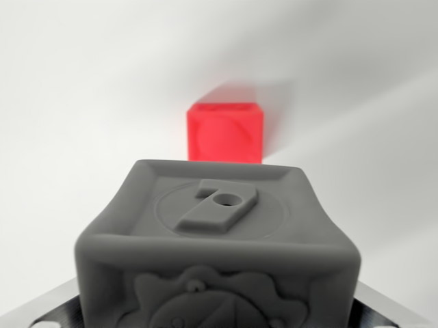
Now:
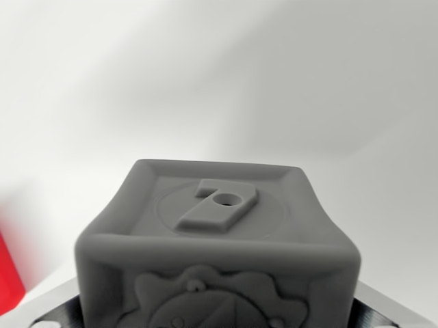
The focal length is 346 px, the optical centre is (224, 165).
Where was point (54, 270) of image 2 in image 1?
[281, 148]
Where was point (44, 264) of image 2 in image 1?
[276, 143]
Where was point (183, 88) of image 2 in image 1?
[416, 37]
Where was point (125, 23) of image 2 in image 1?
out of view
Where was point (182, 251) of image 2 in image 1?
moved
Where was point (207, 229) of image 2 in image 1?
moved
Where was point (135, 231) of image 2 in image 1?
on the gripper
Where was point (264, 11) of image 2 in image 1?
out of view
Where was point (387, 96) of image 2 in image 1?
out of view
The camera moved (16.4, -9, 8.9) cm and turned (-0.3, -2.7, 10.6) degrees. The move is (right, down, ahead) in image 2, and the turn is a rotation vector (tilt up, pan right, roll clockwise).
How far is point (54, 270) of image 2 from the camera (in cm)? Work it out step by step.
Match in image 1: (281, 148)
Lens distortion: small
Corrected for the turn = (281, 148) rotated by (0.3, 2.7, -10.6) degrees = (293, 134)
Disparity in x = 293 − 54 = 239 px
Pixels from centre = 293 − 224 = 69 px
Depth = (focal length × move right − pixels from centre × move ahead) / disparity = (346 × 16.4 − 69 × 8.9) / 239 = (5674.4 − 614.1) / 239 = 5060.3 / 239 = 21.2 cm
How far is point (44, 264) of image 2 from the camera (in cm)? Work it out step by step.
Match in image 1: (276, 143)
Lens distortion: small
Corrected for the turn = (276, 143) rotated by (0.3, 2.7, -10.6) degrees = (288, 130)
Disparity in x = 288 − 44 = 244 px
Pixels from centre = 288 − 224 = 64 px
Depth = (focal length × move right − pixels from centre × move ahead) / disparity = (346 × 16.4 − 64 × 8.9) / 244 = (5674.4 − 569.6) / 244 = 5104.8 / 244 = 20.9 cm
